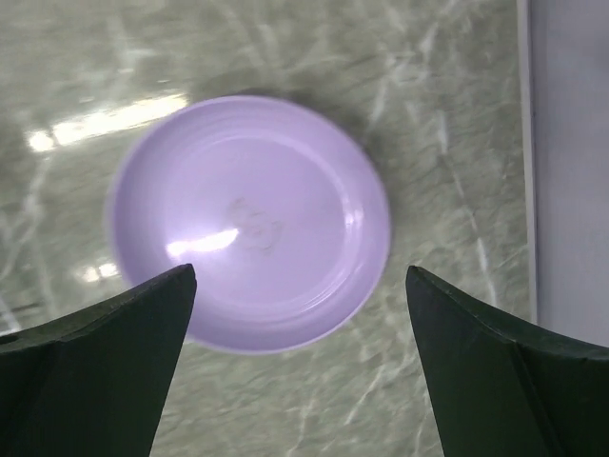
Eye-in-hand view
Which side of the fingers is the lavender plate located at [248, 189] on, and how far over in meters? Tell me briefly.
0.042 m to the left, roughly.
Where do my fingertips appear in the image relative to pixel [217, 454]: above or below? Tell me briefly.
In the image, the fingertips are above pixel [217, 454].
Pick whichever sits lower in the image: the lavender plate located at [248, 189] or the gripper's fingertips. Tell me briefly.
In the image, the gripper's fingertips appear lower than the lavender plate located at [248, 189].
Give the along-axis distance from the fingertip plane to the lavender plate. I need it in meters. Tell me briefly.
0.117 m.
